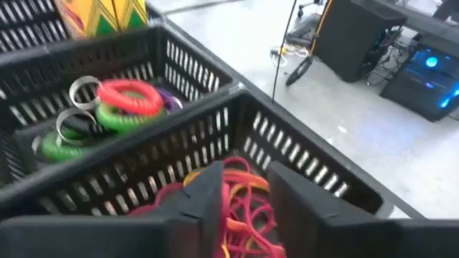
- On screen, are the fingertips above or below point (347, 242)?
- In the image, the fingertips are above point (347, 242).
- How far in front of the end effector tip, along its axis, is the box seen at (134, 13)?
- Something like 0.137 m.
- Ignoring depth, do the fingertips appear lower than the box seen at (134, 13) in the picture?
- Yes.
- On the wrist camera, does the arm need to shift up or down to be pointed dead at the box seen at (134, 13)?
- Shift up.
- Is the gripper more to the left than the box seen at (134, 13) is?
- No.
